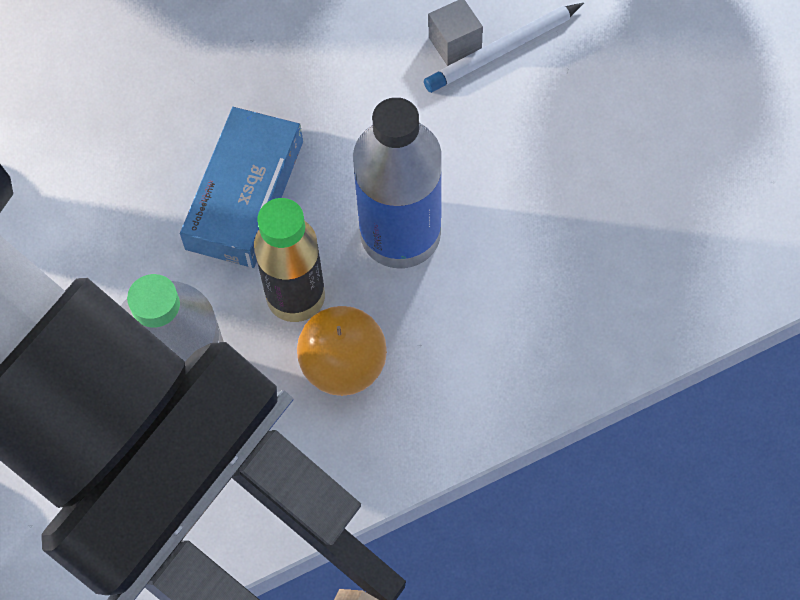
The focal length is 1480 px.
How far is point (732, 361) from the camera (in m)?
1.048
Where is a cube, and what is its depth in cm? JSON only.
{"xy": [455, 31], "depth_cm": 111.7}
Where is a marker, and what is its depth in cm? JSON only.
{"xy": [500, 47], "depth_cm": 113.3}
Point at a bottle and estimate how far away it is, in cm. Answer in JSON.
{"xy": [398, 186], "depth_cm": 96.5}
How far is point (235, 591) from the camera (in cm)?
56.6
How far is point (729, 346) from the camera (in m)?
1.034
